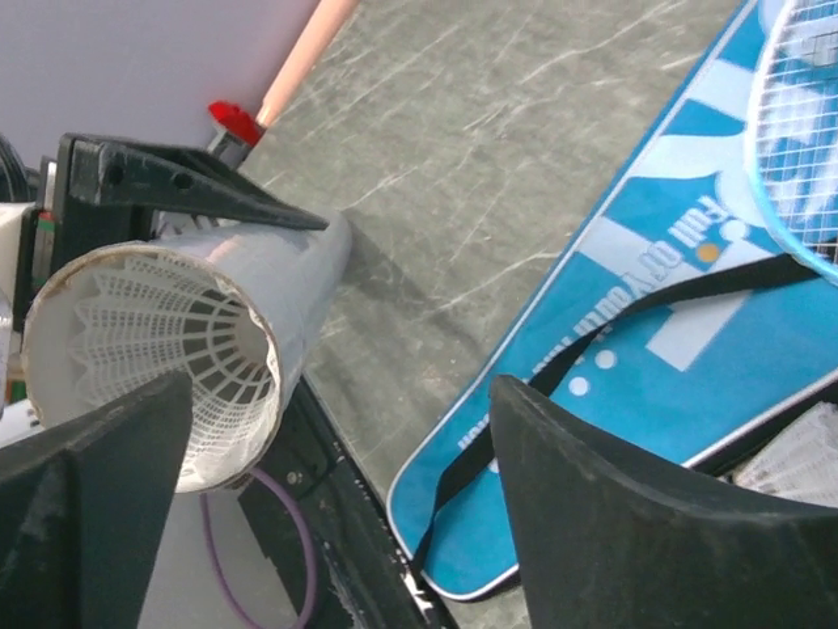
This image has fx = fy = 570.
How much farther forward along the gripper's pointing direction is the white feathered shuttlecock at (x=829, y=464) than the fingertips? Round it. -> Something like 3 centimetres.
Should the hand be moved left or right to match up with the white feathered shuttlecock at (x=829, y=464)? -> Should be right.
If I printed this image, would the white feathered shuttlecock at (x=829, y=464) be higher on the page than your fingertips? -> No.
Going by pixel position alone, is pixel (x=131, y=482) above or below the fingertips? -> In the picture, pixel (x=131, y=482) is below the fingertips.
